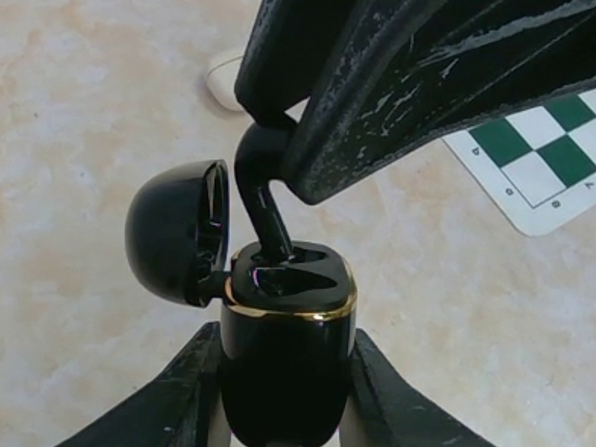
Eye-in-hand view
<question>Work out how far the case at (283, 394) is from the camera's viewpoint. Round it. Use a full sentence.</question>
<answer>From the viewpoint of this photo, the case at (283, 394) is 10 cm away.</answer>
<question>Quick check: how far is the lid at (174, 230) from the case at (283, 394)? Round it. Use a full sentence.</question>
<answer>The lid at (174, 230) and the case at (283, 394) are 3 cm apart.</answer>
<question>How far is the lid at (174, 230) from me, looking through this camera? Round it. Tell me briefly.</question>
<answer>The depth of the lid at (174, 230) is 11 cm.</answer>
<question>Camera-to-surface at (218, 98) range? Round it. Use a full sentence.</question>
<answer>The surface at (218, 98) lies at roughly 46 cm from the camera.</answer>
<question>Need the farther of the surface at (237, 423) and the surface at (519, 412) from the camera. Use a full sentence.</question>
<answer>Of the surface at (237, 423) and the surface at (519, 412), the camera is farther from the surface at (519, 412).</answer>
